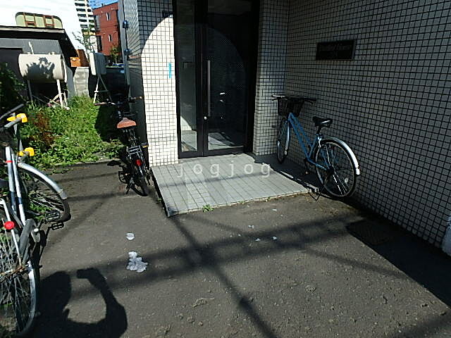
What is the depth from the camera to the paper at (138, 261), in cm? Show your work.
Edges: (136, 252), (136, 272)
Physical size across the view ~ 14.8 cm
Size in the image = 272 - 252 = 20 px
Focal length ~ 270 px
Distance = focal length * physical size / size in the image = 270 * 14.8 / 20 = 199.8 cm
